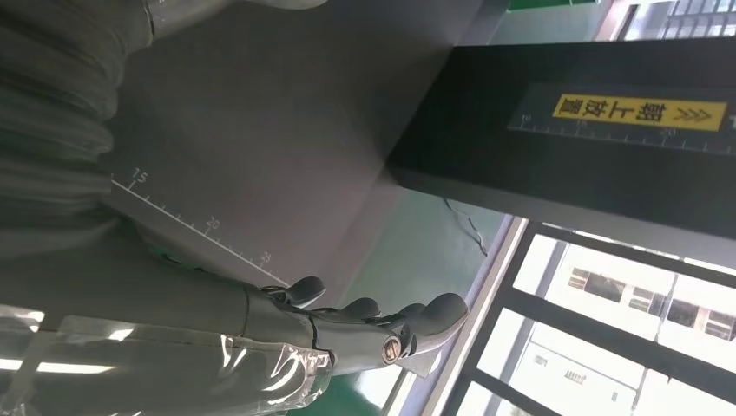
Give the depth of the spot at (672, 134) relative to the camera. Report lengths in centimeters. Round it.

roughly 25cm

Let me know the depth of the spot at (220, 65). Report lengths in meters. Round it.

roughly 0.23m

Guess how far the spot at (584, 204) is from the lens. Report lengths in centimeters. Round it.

roughly 25cm

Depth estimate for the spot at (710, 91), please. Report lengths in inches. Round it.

roughly 10in

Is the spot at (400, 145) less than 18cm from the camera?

nope

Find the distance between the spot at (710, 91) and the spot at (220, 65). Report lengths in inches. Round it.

roughly 12in

